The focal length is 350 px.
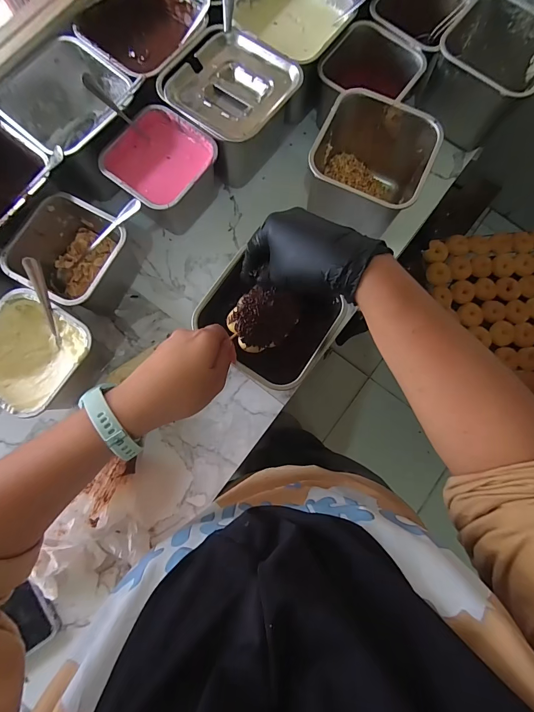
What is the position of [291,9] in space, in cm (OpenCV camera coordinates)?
(3.4, -47.2, 47.5)

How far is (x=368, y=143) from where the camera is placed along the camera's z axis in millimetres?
480

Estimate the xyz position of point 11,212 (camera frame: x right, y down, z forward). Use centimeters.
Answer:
(-28.8, -16.1, 39.3)

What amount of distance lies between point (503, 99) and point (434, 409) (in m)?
0.450

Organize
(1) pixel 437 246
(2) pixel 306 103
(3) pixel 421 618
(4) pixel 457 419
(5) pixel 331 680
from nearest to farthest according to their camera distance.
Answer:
(5) pixel 331 680 → (3) pixel 421 618 → (4) pixel 457 419 → (2) pixel 306 103 → (1) pixel 437 246

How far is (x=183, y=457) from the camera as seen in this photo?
45.1 centimetres

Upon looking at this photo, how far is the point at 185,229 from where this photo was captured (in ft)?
1.659

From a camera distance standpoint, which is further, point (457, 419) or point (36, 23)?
point (36, 23)

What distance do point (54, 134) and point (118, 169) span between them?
0.164m

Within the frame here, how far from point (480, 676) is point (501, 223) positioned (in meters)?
1.694

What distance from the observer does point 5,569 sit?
238 mm

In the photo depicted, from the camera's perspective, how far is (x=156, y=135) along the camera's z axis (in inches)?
17.60

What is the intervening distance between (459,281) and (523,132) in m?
0.555

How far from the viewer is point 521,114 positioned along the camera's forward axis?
1.100m

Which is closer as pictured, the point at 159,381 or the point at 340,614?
the point at 340,614

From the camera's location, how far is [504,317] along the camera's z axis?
1038mm

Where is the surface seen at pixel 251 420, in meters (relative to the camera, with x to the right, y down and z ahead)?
(-0.021, 0.086, 0.464)

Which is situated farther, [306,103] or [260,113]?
[306,103]

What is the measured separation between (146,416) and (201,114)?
14.74 inches

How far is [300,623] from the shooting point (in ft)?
0.516

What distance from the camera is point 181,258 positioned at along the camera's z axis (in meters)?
0.504

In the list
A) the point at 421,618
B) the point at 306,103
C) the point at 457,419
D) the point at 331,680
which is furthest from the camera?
the point at 306,103

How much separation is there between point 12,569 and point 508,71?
0.824 meters
